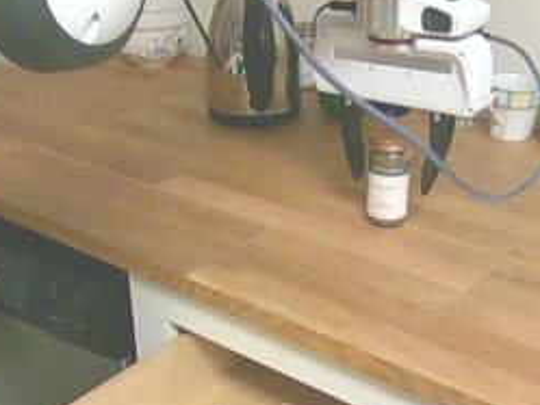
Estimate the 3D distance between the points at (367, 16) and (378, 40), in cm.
2.8
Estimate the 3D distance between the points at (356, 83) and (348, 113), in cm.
4.1
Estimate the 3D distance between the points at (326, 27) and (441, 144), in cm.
17.4
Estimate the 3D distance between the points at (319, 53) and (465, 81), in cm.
17.3
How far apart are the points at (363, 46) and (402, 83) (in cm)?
5.8
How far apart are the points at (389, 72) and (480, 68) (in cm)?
9.8
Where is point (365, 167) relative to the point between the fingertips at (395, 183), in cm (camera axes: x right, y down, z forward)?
-3.1, -2.0, 1.8
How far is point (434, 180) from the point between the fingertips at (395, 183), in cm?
5.1
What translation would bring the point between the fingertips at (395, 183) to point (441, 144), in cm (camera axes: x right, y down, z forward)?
3.5, -3.0, -6.7
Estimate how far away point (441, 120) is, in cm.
85.3
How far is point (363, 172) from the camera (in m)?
0.955
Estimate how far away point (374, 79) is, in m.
0.876
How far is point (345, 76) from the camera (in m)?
0.897
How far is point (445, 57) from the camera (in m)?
0.816
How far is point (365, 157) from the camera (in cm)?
94.9
